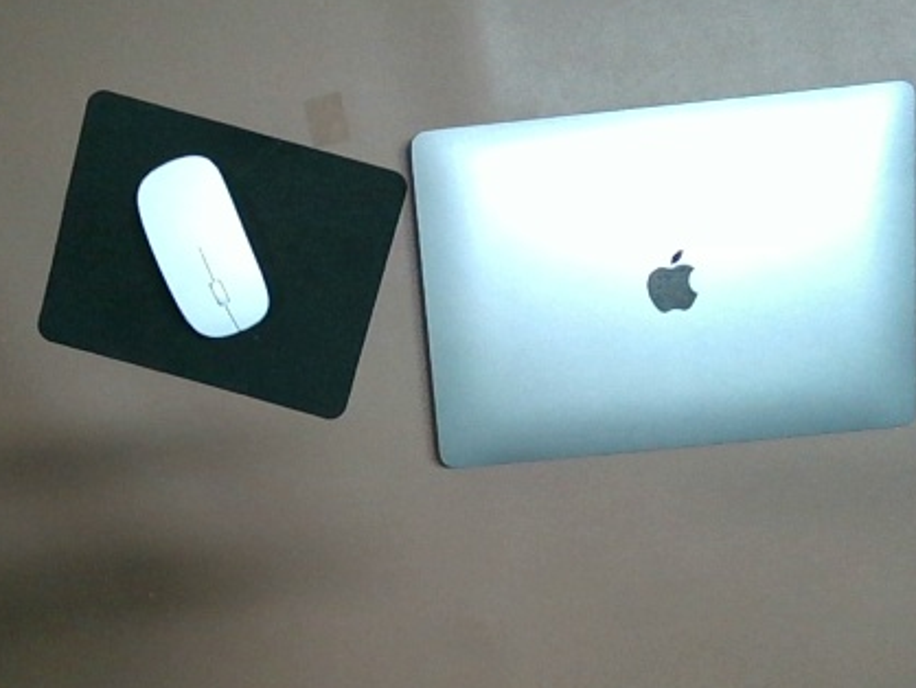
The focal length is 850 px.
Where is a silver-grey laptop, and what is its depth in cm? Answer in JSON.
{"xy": [669, 274], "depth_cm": 52.3}
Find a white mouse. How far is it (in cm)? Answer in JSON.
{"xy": [196, 235], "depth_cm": 51.5}
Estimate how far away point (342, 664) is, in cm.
57.9
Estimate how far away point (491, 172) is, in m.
0.516
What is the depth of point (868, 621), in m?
0.560
